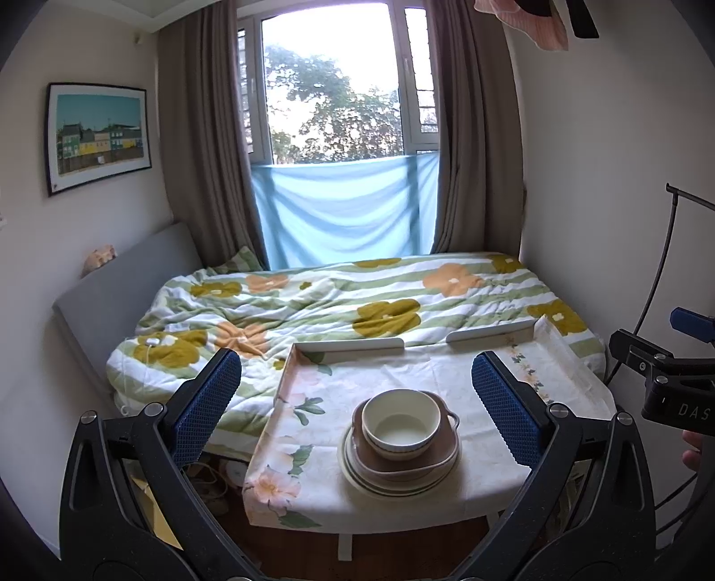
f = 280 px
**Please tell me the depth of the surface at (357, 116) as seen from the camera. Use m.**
Approx. 1.637 metres

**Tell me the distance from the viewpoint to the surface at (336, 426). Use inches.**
Approx. 20.4 inches

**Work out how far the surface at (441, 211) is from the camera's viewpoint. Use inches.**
Approx. 65.0 inches

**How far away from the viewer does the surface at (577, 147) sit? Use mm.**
Approx. 883 millimetres

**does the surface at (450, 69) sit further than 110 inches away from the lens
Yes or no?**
No

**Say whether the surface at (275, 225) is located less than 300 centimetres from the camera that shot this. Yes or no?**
Yes

